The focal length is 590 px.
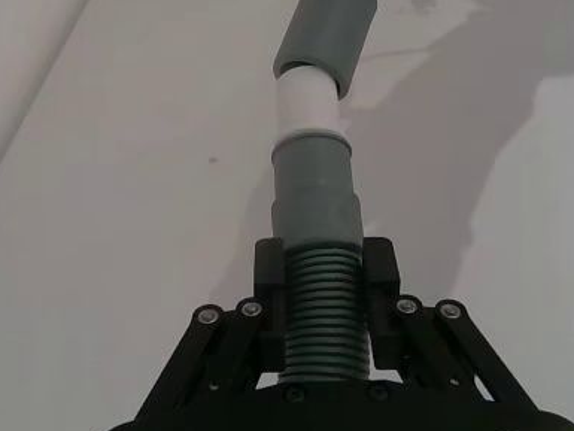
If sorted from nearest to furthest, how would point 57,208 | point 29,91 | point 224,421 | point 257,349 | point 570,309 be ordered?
point 224,421 → point 257,349 → point 570,309 → point 57,208 → point 29,91

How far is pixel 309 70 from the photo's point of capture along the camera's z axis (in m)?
0.184

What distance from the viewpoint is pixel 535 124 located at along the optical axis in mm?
331

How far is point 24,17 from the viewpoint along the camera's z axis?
424mm

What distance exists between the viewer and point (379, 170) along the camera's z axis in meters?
0.328

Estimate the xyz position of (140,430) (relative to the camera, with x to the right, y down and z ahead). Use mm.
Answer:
(-26, 38, 105)

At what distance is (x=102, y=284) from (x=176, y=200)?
6.2 cm

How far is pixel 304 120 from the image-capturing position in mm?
174

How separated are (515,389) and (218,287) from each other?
0.193 m

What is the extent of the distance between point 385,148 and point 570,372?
0.152 m

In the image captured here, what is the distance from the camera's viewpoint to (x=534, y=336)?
0.856ft

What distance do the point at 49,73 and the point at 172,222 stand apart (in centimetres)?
17.9

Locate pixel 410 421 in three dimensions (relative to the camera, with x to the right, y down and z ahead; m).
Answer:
(0.022, 0.037, 0.105)

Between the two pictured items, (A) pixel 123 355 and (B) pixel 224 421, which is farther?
(A) pixel 123 355

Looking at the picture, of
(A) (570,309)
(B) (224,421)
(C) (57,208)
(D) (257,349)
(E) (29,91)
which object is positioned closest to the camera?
(B) (224,421)

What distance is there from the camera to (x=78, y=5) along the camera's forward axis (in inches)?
18.88

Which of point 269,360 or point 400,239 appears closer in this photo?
point 269,360

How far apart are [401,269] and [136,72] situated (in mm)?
240

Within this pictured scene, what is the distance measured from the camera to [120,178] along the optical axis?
0.350 meters

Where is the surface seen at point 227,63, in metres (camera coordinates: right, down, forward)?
(-0.041, -0.106, 0.406)

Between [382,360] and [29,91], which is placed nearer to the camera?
[382,360]

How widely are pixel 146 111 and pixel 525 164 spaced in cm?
23.6

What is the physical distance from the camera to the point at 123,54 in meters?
0.427
